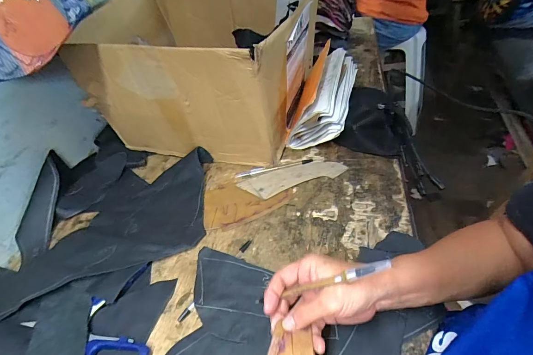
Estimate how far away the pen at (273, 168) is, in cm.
57.1
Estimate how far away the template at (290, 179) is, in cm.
55.0
